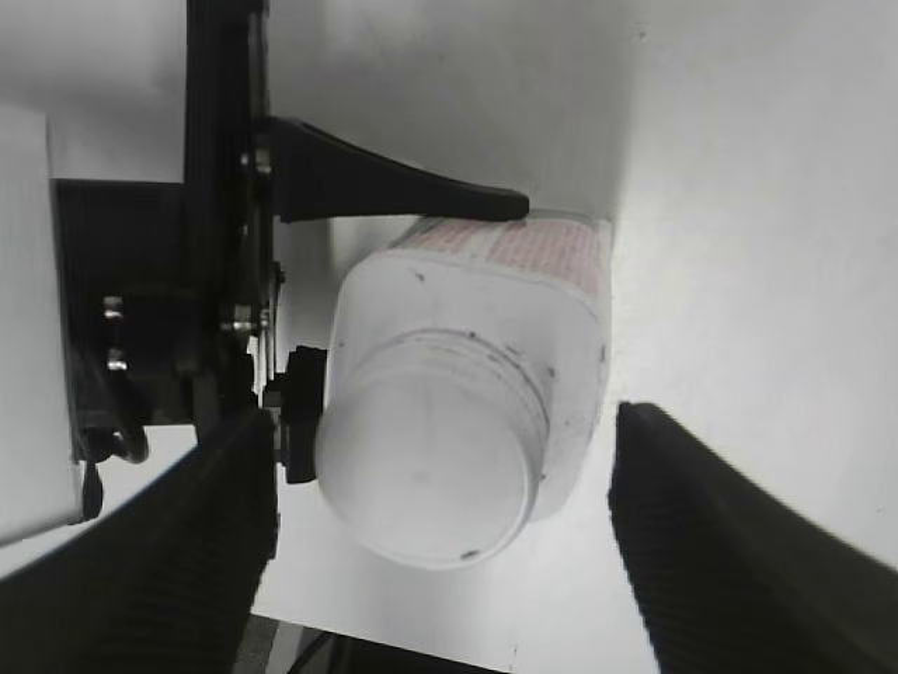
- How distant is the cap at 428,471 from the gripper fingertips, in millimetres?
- The gap is 16 millimetres.
